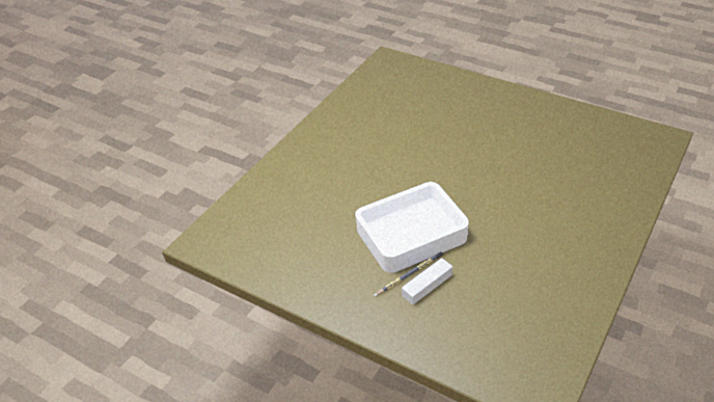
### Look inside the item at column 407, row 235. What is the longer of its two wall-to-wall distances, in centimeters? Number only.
15

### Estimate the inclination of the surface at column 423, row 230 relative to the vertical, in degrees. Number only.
90

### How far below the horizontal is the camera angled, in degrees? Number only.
43

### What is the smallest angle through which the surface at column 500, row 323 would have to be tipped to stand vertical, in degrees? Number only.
90

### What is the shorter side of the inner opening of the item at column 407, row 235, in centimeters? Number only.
11

